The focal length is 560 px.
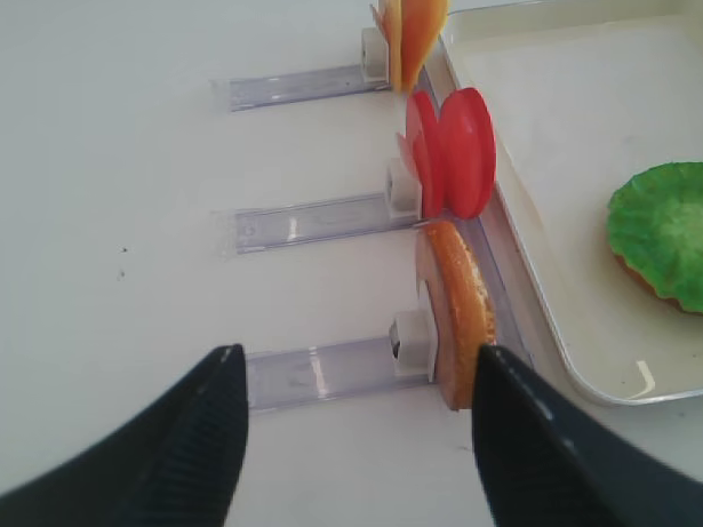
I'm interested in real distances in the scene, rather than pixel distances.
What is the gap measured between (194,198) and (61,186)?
10.6 centimetres

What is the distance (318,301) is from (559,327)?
15.0 cm

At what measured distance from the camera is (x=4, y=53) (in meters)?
0.526

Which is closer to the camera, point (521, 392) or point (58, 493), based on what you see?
point (58, 493)

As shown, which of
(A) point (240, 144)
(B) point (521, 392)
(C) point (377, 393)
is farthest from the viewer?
(A) point (240, 144)

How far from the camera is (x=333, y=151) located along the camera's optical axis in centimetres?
43.5

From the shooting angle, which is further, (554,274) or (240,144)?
(240,144)

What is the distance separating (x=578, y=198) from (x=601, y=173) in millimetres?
31

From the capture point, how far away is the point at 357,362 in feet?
1.100

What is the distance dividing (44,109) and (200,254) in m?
0.222

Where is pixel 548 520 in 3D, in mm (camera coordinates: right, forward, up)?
(28, 81, -36)

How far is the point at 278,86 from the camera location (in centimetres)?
48.1

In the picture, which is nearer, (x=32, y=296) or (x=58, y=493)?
(x=58, y=493)

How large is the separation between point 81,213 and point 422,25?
0.289 meters

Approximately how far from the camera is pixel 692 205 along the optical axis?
0.363 metres

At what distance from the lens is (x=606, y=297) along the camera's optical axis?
0.353 m

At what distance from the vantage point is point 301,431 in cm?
31.6

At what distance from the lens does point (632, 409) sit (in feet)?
1.034

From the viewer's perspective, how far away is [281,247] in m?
0.386

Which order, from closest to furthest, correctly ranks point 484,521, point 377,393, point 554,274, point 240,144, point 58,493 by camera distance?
point 58,493
point 484,521
point 377,393
point 554,274
point 240,144

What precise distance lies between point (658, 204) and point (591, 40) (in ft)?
0.656

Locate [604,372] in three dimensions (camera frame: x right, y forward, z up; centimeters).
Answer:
(14.6, 32.7, -6.2)

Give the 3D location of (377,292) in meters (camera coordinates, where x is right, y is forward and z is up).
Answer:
(0.017, 0.363, -0.018)
